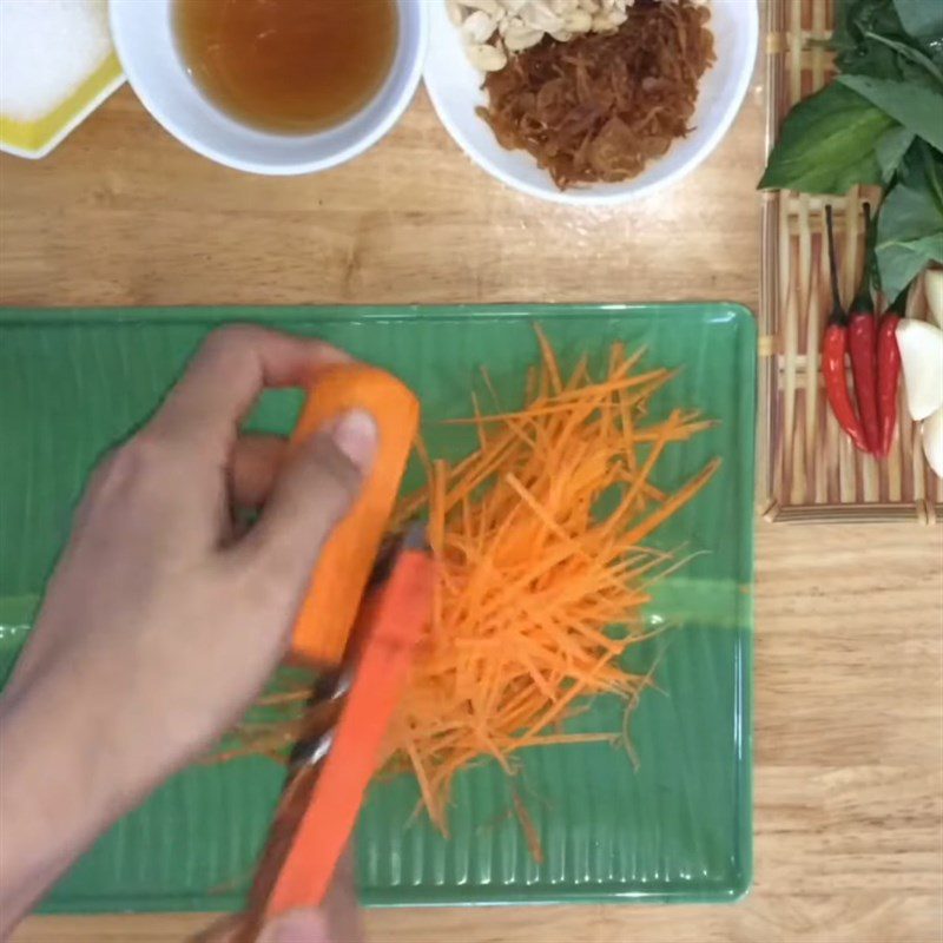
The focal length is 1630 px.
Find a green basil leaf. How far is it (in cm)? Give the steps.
Position in the image: (828, 144)
Endpoints: (760, 189), (879, 109)
Size in pixels = √((879 - 760)² + (189 - 109)²) = 143 px
Real size ≈ 5.0 cm
Distance from the camera = focal length × real size / size in pixels = 1630 × 5.0 / 143 = 57.0 cm
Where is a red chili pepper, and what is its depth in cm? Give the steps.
Position in the image: (864, 347)
Endpoints: (864, 205), (869, 450)
Size in pixels = √((869 - 864)² + (450 - 205)²) = 245 px
Real size ≈ 8.9 cm
Distance from the camera = focal length × real size / size in pixels = 1630 × 8.9 / 245 = 59.2 cm
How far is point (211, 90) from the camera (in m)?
0.592
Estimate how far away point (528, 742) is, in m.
0.591
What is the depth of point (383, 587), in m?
0.563
